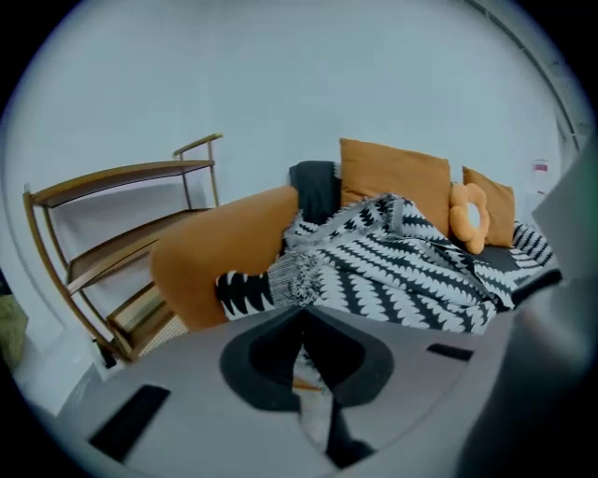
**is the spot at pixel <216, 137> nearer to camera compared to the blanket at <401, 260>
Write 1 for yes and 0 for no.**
0

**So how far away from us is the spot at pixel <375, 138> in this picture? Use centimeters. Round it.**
Estimated at 53 cm.

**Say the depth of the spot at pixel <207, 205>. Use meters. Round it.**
Close to 0.74 m.

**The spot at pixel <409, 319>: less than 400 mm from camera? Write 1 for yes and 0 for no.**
1

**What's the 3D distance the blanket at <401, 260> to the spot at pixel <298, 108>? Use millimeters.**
I'd say 752 mm.

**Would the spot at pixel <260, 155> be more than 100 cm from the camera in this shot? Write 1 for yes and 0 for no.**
0

